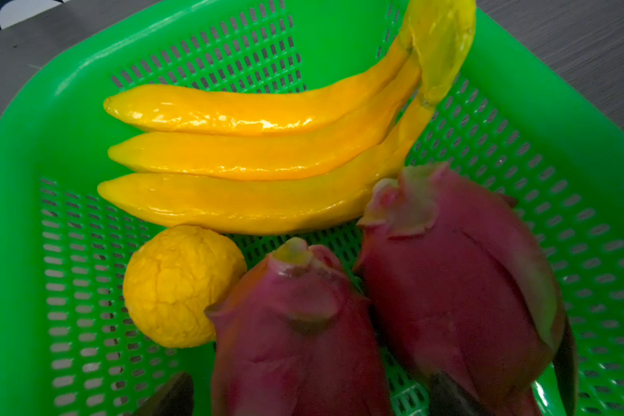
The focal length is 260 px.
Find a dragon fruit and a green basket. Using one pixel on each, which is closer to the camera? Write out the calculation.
Dragon fruit: at (301, 401), depth ≈ 9.0 cm
Green basket: at (68, 366), depth ≈ 12.2 cm
Depths: 9.0 < 12.2
Closer: dragon fruit
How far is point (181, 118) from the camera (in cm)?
17.7
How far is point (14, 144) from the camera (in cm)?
15.0
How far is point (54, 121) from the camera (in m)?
0.162
